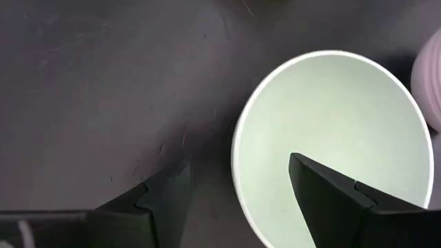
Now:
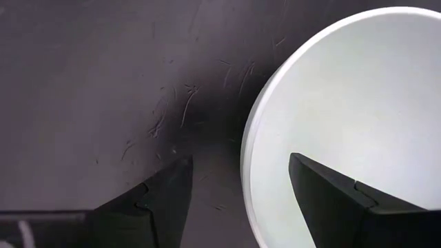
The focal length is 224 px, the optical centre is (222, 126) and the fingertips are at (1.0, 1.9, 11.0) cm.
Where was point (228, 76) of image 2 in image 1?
[217, 106]
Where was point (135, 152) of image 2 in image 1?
[144, 168]
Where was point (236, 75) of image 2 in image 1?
[223, 104]
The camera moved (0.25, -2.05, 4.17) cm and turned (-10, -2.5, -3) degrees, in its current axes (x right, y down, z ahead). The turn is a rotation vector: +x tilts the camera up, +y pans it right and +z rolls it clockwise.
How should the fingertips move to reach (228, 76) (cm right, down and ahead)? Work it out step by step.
Same point in image 1: (217, 106)
Lens distortion: small, but the shift is too small to rely on once the turn is undone
Depth by eye: about 17.4 cm
Right of the camera = (x - centre x) * depth / focal length = (228 - 222) * 17.4 / 224 = 0.5 cm
Down from the camera = (y - centre y) * depth / focal length = (76 - 126) * 17.4 / 224 = -3.9 cm
Offset = (right, down, depth) - fingertips = (0.5, -3.9, 17.4) - (1.0, 1.9, 11.0) = (-0.5, -5.8, 6.4) cm
Between the fingers? no
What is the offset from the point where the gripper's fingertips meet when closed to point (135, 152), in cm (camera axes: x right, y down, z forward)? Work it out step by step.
Same point in image 1: (144, 168)
Lens distortion: small
With the camera's turn undone = (144, 168) rotated by (10, 2.5, 3) degrees = (155, 124)
Disparity in y = 124 - 152 = -28 px
Pixels from centre = 124 - 126 = -2 px
Depth = (focal length * move down - pixels from centre * move ahead) / disparity = (224 * (-2.05) - (-2) * 4.17) / (-28) = (-459.2 - (-8.34)) / (-28) = -450.86 / (-28) = 16.1 cm
Right of the camera = (x - centre x) * depth / focal length = (135 - 222) * 16.1 / 224 = -6.3 cm
Down from the camera = (y - centre y) * depth / focal length = (152 - 126) * 16.1 / 224 = 1.9 cm
Offset = (right, down, depth) - fingertips = (-6.3, 1.9, 16.1) - (1.0, 1.9, 11.0) = (-7.3, 0.0, 5.1) cm
Between the fingers? no
